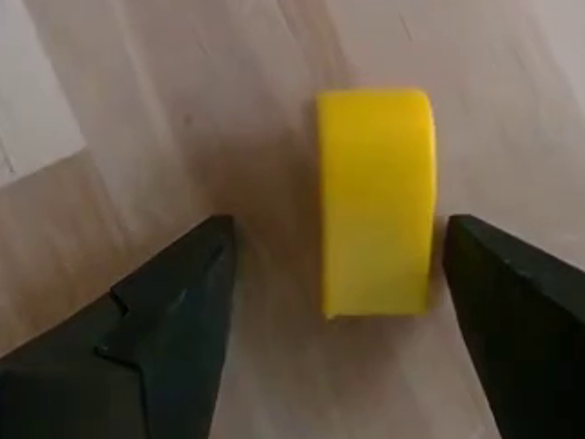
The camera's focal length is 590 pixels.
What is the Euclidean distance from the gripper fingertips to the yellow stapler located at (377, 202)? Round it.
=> 2 cm.
